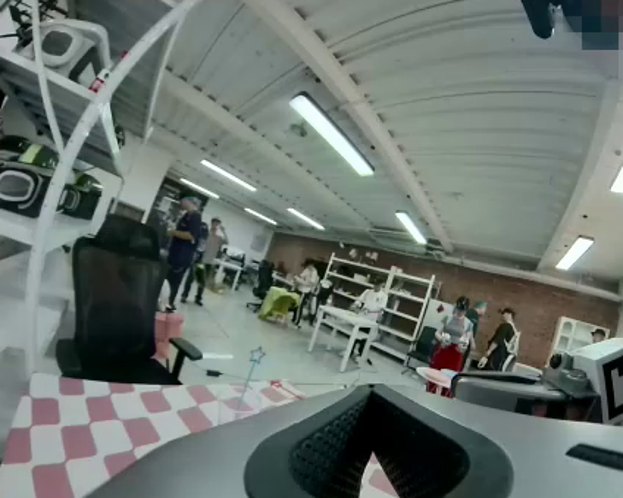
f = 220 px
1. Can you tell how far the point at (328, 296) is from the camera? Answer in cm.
440.9 centimeters.
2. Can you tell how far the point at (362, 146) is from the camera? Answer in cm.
Somewhere near 266.4 centimeters.
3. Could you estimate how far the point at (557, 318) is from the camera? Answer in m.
Its depth is about 2.378 meters.
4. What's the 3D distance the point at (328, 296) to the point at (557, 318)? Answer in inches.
Around 182.6 inches.
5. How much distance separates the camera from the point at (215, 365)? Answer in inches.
82.1 inches or so.
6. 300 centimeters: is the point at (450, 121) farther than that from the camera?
No
